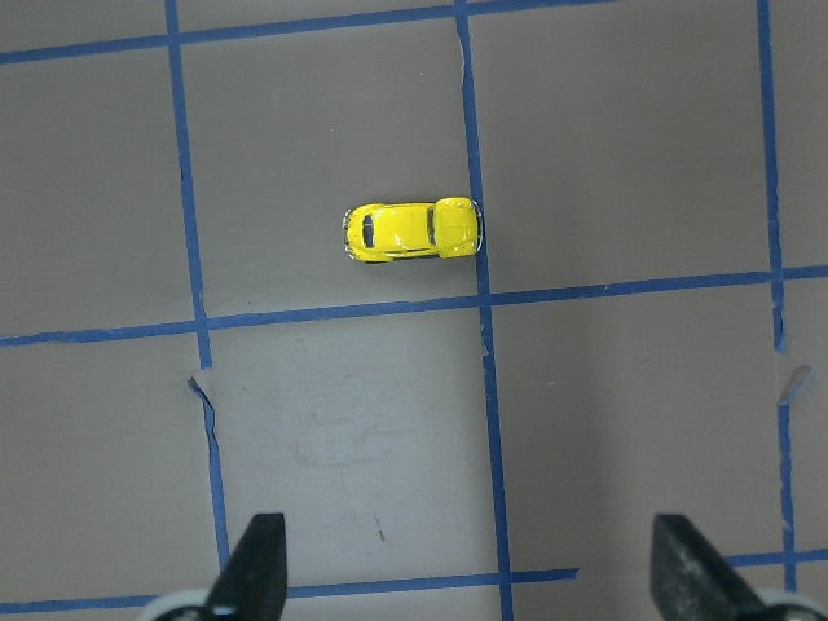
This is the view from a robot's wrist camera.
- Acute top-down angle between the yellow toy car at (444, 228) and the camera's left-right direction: 4°
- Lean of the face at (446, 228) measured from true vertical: 81°
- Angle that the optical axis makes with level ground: 86°
